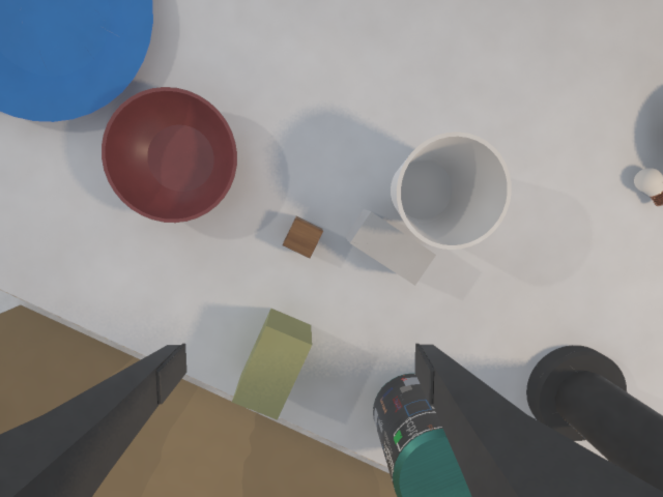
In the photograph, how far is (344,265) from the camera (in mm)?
428

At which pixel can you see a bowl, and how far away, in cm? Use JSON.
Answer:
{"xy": [169, 154], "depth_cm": 40.2}

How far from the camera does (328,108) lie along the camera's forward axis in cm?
40.8

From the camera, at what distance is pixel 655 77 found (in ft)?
1.38

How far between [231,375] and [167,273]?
111mm

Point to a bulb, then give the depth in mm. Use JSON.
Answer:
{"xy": [651, 184], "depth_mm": 414}

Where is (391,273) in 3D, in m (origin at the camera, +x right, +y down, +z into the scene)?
(0.055, 0.023, 0.432)

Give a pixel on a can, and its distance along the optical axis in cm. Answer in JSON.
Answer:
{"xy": [415, 442], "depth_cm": 33.9}

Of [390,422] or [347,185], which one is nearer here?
[390,422]

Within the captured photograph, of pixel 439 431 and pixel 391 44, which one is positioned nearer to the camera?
pixel 439 431

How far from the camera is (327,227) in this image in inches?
16.64

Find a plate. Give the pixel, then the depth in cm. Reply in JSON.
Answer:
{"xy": [69, 55], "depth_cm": 38.7}

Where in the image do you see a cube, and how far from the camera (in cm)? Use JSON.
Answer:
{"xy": [303, 237], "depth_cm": 39.6}

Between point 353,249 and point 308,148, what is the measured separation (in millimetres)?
99

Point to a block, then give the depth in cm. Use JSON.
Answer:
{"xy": [390, 246], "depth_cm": 38.1}

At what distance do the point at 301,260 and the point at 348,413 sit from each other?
15.6 cm

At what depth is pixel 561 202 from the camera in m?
0.43

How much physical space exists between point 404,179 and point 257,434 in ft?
2.75

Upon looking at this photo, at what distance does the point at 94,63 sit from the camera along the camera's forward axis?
387mm

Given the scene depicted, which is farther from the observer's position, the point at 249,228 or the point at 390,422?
the point at 249,228

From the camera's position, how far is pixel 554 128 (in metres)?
0.42

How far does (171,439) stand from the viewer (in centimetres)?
89.7

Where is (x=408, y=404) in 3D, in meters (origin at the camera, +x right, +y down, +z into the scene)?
(0.064, 0.129, 0.387)
